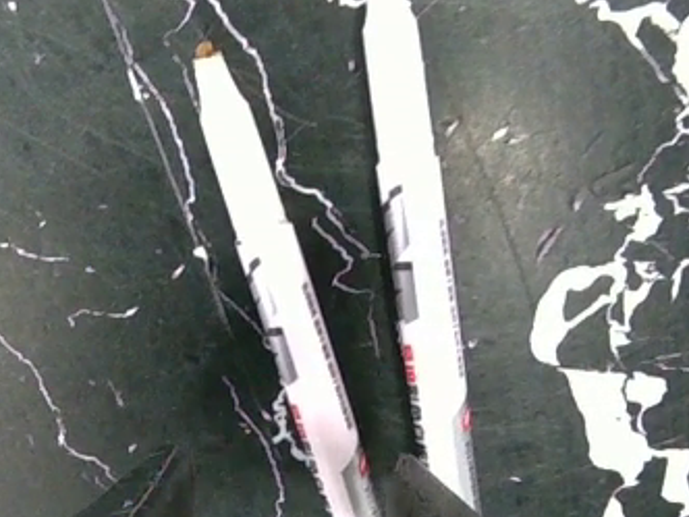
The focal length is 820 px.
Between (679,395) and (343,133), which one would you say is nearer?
(343,133)

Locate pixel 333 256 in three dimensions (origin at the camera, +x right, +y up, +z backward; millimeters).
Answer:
(-2, 0, -144)

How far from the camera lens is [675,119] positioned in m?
0.14

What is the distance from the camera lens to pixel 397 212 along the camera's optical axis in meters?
0.13

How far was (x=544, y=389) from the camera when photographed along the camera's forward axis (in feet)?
0.51

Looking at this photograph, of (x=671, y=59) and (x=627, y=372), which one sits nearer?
(x=671, y=59)

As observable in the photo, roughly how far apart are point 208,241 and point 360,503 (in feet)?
0.20

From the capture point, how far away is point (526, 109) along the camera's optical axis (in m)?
0.14

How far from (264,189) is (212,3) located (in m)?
0.03

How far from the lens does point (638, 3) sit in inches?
5.17

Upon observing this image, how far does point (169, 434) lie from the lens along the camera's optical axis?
157mm

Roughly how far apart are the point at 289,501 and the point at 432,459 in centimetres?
3.4

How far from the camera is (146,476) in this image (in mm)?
118

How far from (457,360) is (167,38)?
0.235 ft

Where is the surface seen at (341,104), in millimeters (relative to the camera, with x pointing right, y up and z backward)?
(-1, 24, -135)

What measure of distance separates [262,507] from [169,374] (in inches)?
1.43

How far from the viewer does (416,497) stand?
111 mm

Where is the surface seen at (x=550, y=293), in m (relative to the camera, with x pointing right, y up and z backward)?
(0.037, -0.007, -0.149)

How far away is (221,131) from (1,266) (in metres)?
0.05

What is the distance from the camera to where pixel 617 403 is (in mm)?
159

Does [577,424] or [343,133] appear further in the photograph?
[577,424]
